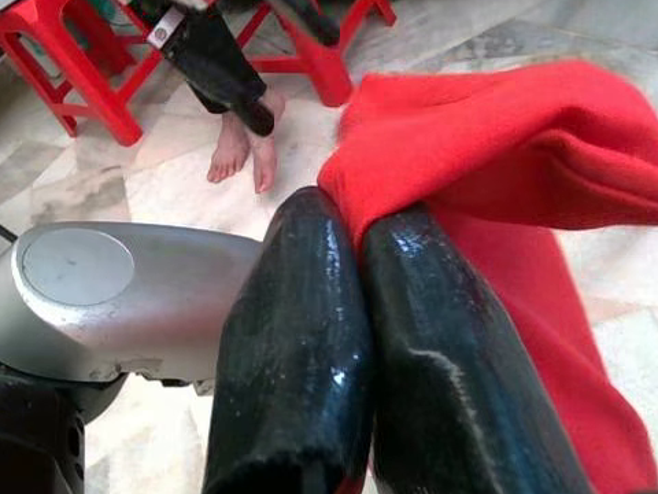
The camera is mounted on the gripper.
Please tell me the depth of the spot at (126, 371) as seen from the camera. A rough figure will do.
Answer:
0.29 meters from the camera.
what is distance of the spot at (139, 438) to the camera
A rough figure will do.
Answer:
I'd say 0.98 meters.
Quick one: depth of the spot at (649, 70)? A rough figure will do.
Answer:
The depth is 0.99 meters.
